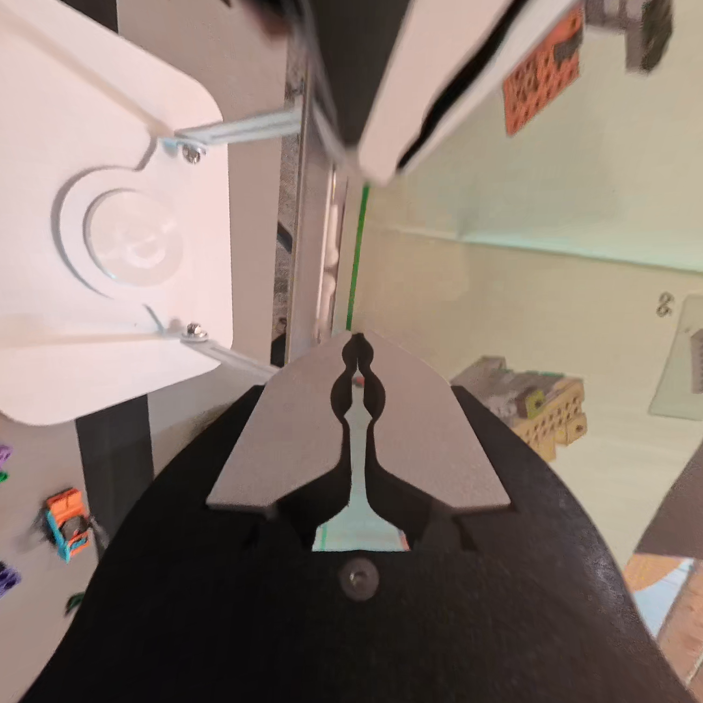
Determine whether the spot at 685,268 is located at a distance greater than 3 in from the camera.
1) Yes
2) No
1) Yes

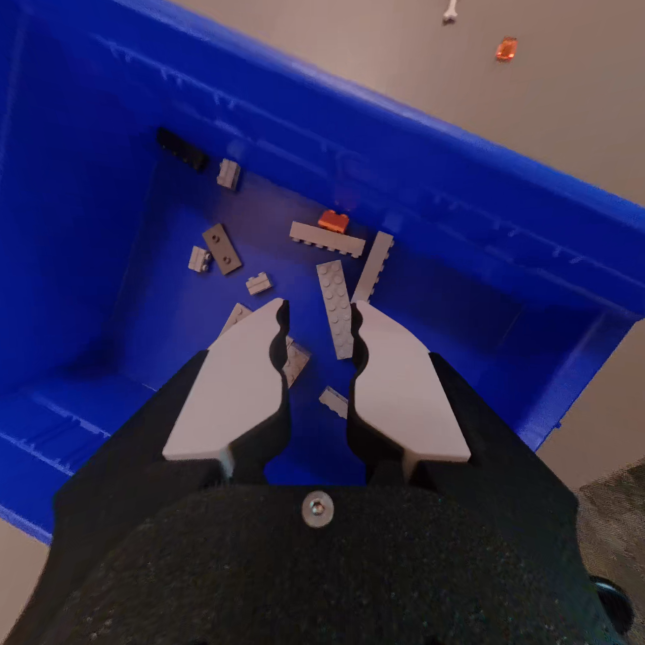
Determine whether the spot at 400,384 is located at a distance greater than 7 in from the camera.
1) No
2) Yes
1) No

